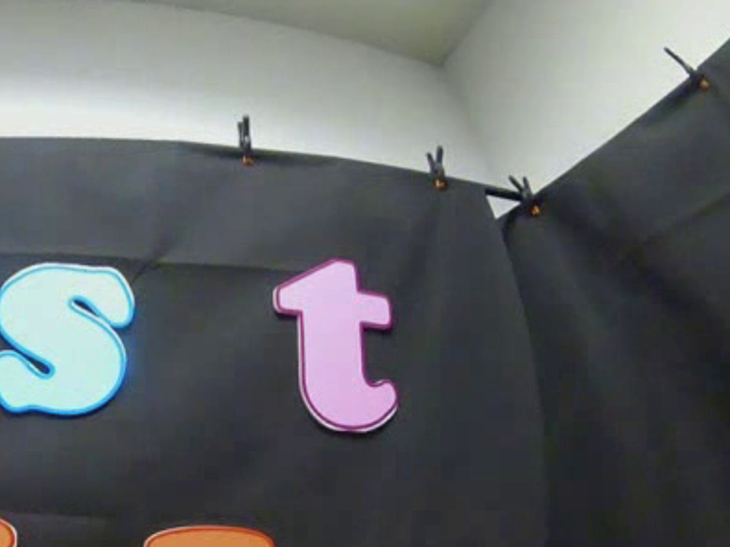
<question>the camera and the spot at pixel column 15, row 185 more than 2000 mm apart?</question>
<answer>no</answer>
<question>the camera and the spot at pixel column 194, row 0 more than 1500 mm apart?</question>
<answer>yes</answer>
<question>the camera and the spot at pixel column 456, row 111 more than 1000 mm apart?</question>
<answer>yes</answer>
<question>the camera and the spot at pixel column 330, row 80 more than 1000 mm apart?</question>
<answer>yes</answer>
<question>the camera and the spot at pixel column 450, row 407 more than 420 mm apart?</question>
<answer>yes</answer>
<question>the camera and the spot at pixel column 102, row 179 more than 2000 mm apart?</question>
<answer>no</answer>
